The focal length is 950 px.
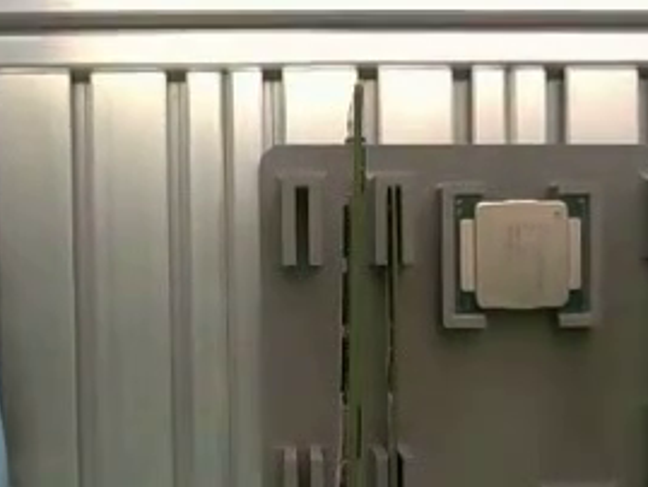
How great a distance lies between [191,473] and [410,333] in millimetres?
109

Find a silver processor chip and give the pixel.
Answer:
(521,251)

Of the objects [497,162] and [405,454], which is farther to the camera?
[497,162]

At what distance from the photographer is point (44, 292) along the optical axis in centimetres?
39.2

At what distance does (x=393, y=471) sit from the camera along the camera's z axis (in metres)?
0.370

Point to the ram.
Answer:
[362, 329]

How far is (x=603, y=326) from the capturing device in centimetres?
39.7

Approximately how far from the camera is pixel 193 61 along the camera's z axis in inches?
15.70

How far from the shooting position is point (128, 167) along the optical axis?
39.7 centimetres

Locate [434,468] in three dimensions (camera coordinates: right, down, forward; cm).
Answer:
(4.6, 9.4, 39.0)

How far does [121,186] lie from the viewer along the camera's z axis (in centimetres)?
39.6

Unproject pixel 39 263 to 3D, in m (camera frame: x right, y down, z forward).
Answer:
(-0.118, 0.009, 0.392)

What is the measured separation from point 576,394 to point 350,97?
156 mm

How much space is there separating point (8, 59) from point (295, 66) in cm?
11.9

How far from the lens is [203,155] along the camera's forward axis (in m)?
0.399

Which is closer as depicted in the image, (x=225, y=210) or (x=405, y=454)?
(x=405, y=454)

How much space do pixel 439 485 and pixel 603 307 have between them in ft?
0.331

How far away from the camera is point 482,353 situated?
1.290ft
